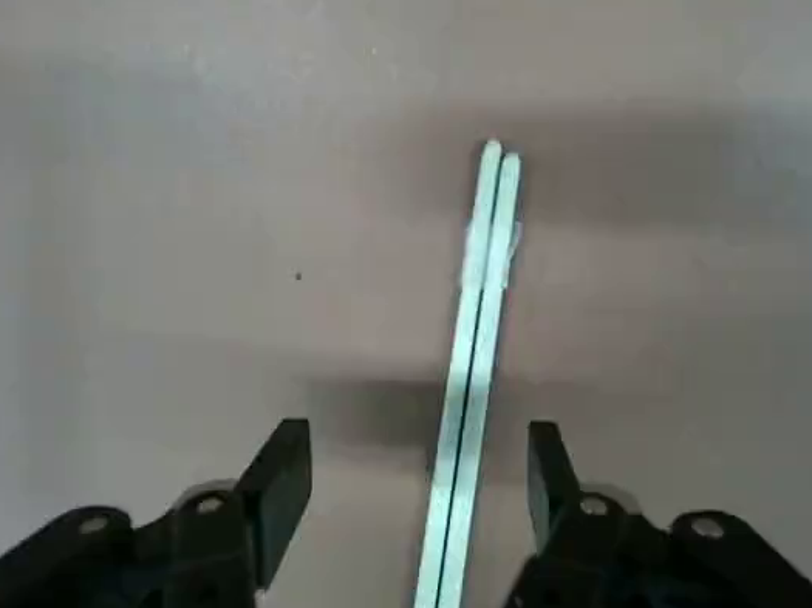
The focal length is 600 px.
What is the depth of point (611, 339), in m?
0.175
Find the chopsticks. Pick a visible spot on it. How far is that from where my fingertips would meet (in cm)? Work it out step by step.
Where the fingertips would meet: at (421, 446), depth ≈ 15.6 cm
Chopsticks: at (474, 368), depth ≈ 17.8 cm
Forward = object depth - fingertip depth = 17.8 - 15.6 = 2.2 cm
Right of the fingertips ≈ 1.5 cm
Down from the fingertips ≈ -1.6 cm
Distance = √(forward² + right² + down²) = √(2.2² + 1.5² + (-1.6)²) = 3.1 cm
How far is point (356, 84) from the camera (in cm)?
16.6
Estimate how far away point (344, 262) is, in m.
0.176
